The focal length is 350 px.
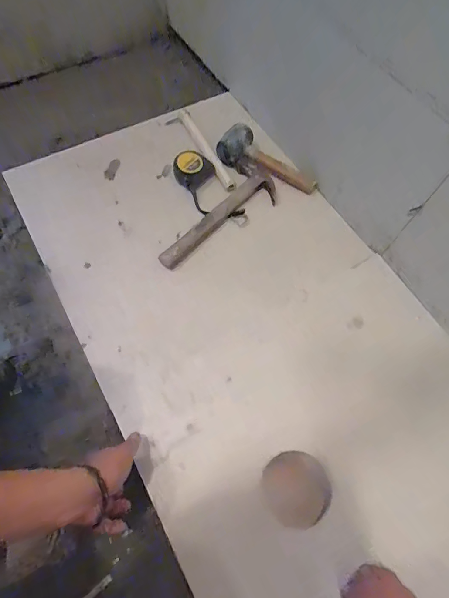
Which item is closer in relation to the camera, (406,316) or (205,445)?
(205,445)

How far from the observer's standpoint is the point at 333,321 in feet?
2.104

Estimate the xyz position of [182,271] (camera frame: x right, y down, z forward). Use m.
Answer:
(-0.082, -0.054, 0.681)

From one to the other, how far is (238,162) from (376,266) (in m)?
0.371

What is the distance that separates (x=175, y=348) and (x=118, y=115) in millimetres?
747

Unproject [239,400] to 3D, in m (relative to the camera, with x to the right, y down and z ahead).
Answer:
(0.024, 0.167, 0.573)

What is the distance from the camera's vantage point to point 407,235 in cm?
65.7

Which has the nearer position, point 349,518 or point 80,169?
point 349,518

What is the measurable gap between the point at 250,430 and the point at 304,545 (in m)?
0.186

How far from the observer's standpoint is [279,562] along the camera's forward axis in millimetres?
527

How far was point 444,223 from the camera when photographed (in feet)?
2.060

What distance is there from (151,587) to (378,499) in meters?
0.368

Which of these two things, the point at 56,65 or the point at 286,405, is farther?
the point at 56,65

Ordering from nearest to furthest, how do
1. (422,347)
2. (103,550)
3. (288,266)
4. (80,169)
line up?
1. (103,550)
2. (422,347)
3. (288,266)
4. (80,169)

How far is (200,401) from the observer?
0.573 metres

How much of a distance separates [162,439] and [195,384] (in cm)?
9.8

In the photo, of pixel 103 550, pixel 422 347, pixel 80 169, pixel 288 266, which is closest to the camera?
pixel 103 550

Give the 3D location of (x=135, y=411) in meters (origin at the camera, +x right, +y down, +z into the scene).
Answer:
(-0.144, 0.183, 0.565)

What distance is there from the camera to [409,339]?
2.043 ft

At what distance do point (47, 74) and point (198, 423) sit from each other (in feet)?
3.021

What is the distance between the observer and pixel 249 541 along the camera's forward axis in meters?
0.539

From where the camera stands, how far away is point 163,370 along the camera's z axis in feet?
1.956

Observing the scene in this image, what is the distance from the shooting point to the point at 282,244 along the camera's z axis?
72.3cm
